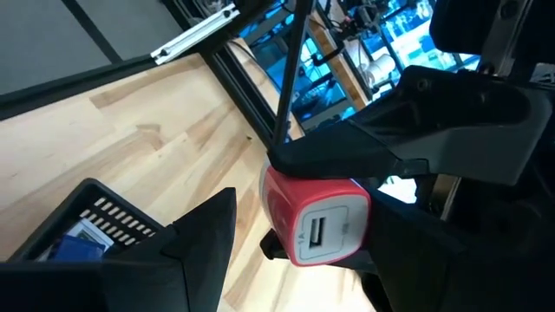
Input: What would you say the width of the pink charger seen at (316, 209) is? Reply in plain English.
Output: The physical width of the pink charger seen at (316, 209) comes out to 1.4 inches.
